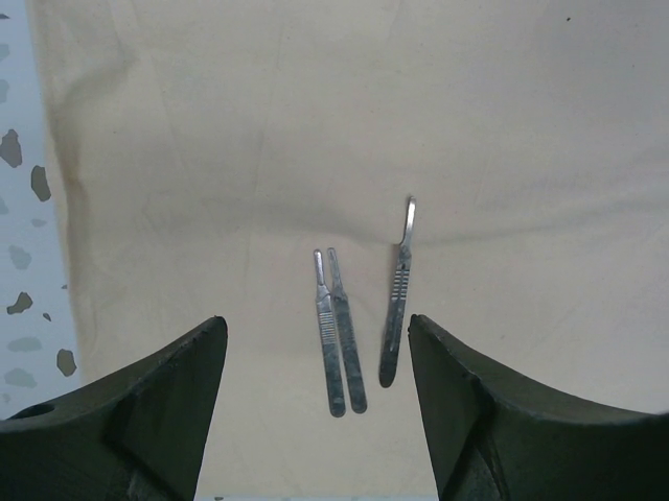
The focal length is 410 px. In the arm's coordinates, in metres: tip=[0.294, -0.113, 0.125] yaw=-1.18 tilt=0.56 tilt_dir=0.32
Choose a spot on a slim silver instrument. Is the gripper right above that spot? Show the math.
Slim silver instrument: pixel (400, 282)
Spot straight below the gripper: (317, 243)
Gap right in the image ≈ 0.053 m
Gap up in the image ≈ -0.026 m
Image right, in the arm's axes = (cos(yaw), sin(yaw)) = (cos(-1.18), sin(-1.18)) = (0.381, -0.925)
Image up, in the arm's axes = (-sin(yaw), cos(yaw)) = (0.925, 0.381)
Move = gap right × image right + gap up × image up = 0.053 × (0.381, -0.925) + (-0.026) × (0.925, 0.381) = (-0.004, -0.059) m
Target = tip + move = (0.294, -0.113) + (-0.004, -0.059) = (0.290, -0.172) m
Distance to move = √((-0.004)² + (-0.059)²) = 0.059 m
Lined up (within 0.02 m)? 0.059 ≥ 0.02, so no
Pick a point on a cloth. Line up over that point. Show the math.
Cloth: pixel (233, 138)
Spot straight below the gripper: (317, 243)
Gap right in the image ≈ -0.048 m
Gap up in the image ≈ 0.063 m
Image right, in the arm's axes = (cos(yaw), sin(yaw)) = (cos(-1.18), sin(-1.18)) = (0.381, -0.925)
Image up, in the arm's axes = (-sin(yaw), cos(yaw)) = (0.925, 0.381)
Move = gap right × image right + gap up × image up = -0.048 × (0.381, -0.925) + 0.063 × (0.925, 0.381) = (0.040, 0.068) m
Target = tip + move = (0.294, -0.113) + (0.040, 0.068) = (0.334, -0.045) m
Distance to move = √(0.040² + 0.068²) = 0.079 m
Lined up already (within 0.02 m)? 0.079 ≥ 0.02, so no
